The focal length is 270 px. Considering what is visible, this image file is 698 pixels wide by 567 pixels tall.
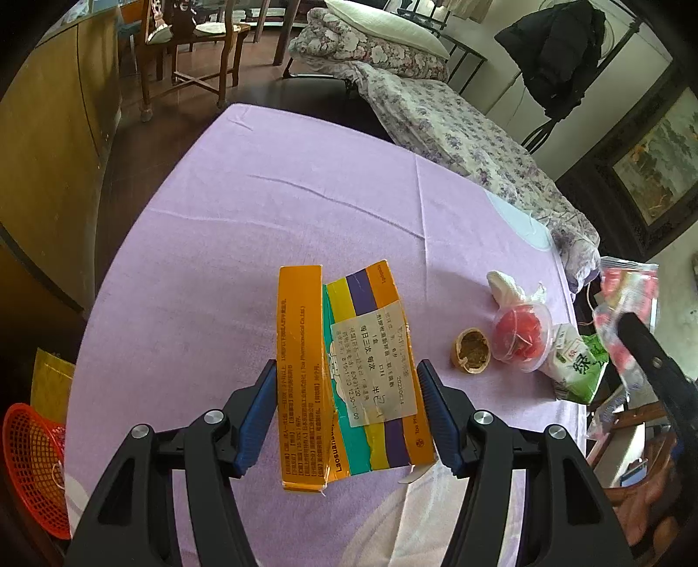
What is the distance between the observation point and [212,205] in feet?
0.553

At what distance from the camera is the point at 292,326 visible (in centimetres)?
11.6

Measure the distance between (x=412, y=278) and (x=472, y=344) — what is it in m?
0.066

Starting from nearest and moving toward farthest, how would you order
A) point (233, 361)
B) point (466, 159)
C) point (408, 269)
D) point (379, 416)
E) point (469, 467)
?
point (469, 467), point (379, 416), point (233, 361), point (408, 269), point (466, 159)

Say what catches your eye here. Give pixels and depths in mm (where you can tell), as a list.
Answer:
- white tissue [506, 286]: 188 mm
- purple table [262, 210]: 180 mm
- flattened orange box [345, 371]: 120 mm
- red basket [33, 462]
- nut shell [473, 350]: 172 mm

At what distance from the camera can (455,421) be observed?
77mm

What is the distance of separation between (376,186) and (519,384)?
0.218 metres

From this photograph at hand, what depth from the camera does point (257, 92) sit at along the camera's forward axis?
107.4 cm

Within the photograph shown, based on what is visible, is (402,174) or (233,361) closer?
(233,361)

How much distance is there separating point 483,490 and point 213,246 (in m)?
0.183

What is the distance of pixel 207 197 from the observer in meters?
0.170

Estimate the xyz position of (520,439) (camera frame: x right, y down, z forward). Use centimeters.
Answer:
(5.7, 4.8, 6.7)

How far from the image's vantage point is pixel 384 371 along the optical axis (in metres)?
0.117

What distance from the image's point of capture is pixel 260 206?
0.181 meters

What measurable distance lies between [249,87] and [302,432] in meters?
1.667

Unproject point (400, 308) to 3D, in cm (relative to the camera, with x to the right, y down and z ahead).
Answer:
(2.4, 0.5, 12.8)

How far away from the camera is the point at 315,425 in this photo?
4.06 inches

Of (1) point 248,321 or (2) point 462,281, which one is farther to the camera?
(2) point 462,281
